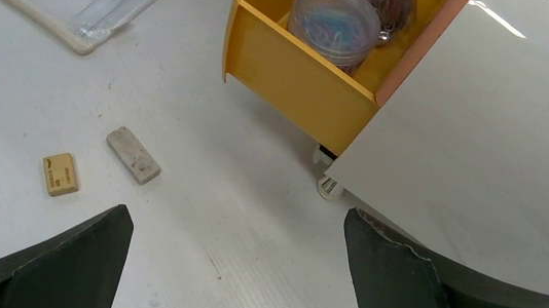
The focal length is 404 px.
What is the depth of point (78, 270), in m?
0.107
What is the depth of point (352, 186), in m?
0.270
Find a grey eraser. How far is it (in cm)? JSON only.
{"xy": [133, 153], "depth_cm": 35.1}
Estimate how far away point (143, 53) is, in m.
0.406
